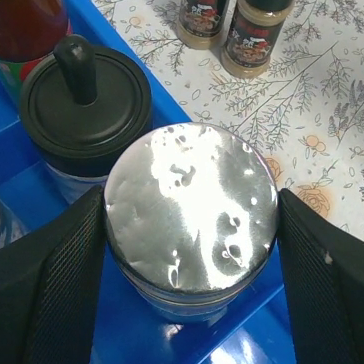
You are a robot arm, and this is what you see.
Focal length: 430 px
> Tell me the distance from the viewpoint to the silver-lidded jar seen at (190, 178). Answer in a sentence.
The camera sees the silver-lidded jar seen at (190, 178) at a depth of 13.5 centimetres.
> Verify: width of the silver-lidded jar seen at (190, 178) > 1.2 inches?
Yes.
